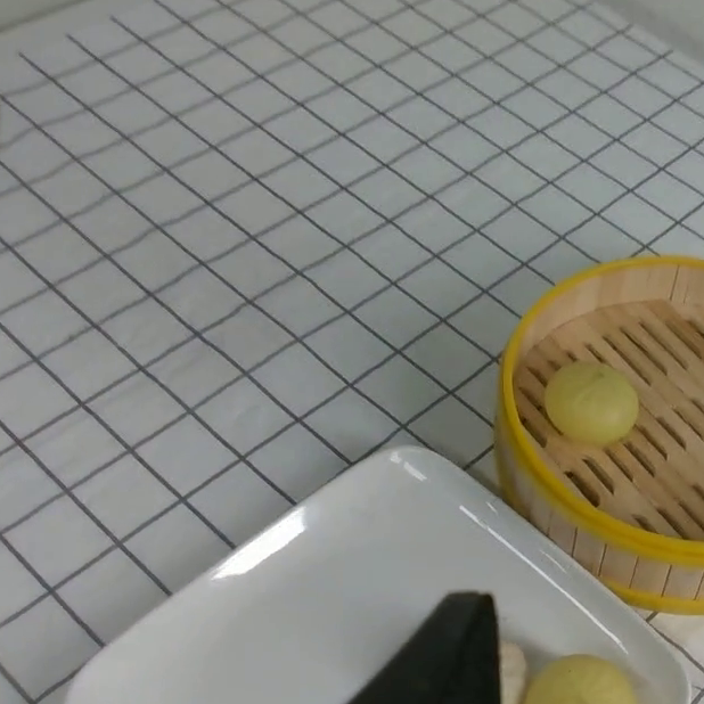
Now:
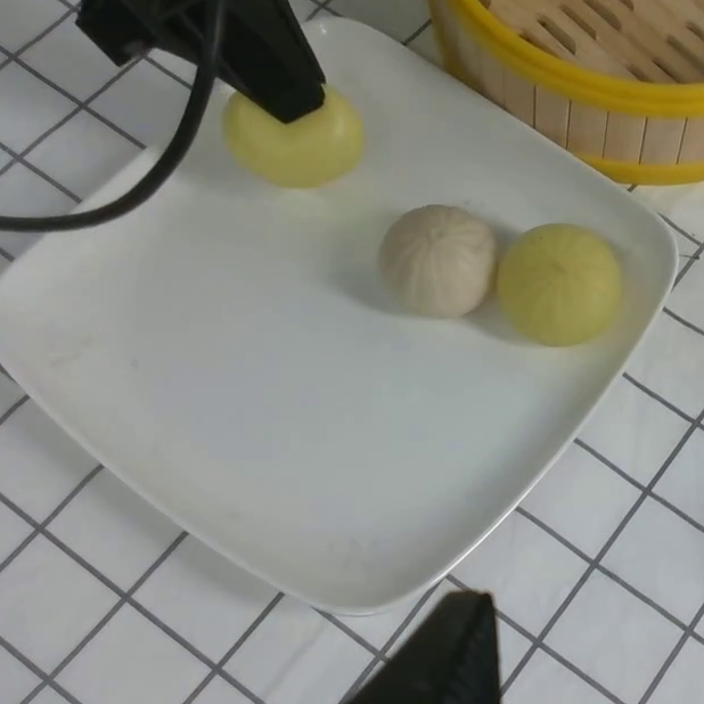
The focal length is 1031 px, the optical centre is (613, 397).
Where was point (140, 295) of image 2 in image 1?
[205, 686]
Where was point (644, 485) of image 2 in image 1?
out of view
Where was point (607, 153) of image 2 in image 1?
[634, 585]
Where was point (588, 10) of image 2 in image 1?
[628, 455]
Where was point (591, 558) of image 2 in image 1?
out of view
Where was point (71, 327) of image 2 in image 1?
out of view
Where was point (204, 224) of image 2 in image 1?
[272, 621]
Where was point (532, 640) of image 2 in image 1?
out of view
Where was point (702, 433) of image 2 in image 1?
out of view
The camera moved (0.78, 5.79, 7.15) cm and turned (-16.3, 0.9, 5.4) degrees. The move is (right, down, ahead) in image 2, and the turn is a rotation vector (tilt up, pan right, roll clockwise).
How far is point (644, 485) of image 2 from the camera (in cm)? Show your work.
In image 1: out of view, so can't triangulate
Estimated depth ≈ 45.3 cm
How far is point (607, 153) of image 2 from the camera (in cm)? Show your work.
In image 1: (634, 585)
Lens distortion: small
With the camera's turn undone = (634, 585) rotated by (16.3, -0.9, -5.4) degrees = (621, 288)
Disparity in y = 288 - 153 = 135 px
Pixels from centre = 288 - 397 = -109 px
Depth = (focal length × move down - pixels from centre × move ahead) / disparity = (1031 × 5.79 - (-109) × 7.15) / 135 = (5969.49 - (-779.35)) / 135 = 6748.84 / 135 = 50.0 cm
